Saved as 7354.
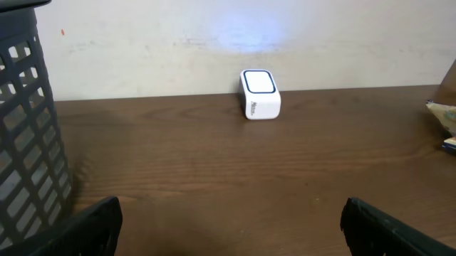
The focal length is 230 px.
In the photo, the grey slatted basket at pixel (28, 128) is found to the left of the gripper.
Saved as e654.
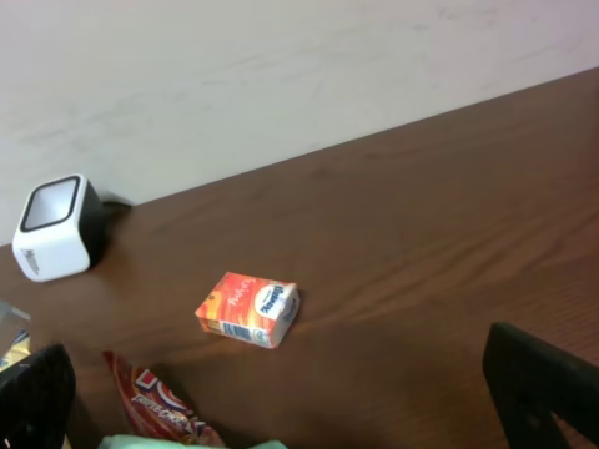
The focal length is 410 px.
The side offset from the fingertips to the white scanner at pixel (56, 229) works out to 0.25 meters to the left.
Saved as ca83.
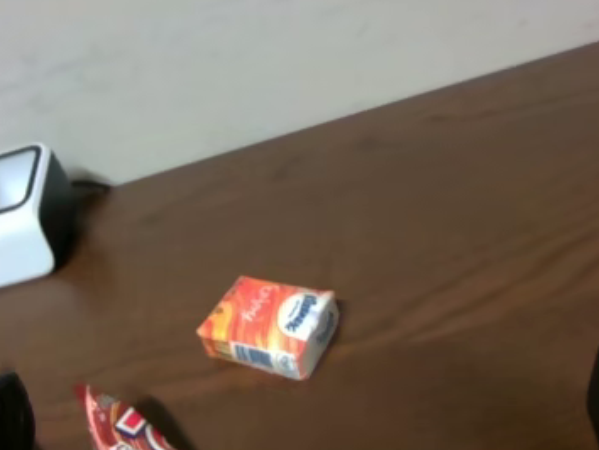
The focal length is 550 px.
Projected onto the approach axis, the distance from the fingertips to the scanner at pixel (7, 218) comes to 0.35 meters.
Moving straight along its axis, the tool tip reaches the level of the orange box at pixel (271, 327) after 0.19 meters.
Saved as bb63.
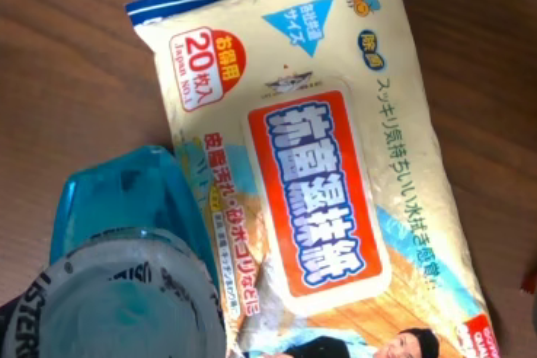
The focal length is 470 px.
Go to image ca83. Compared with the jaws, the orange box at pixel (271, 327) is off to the left.
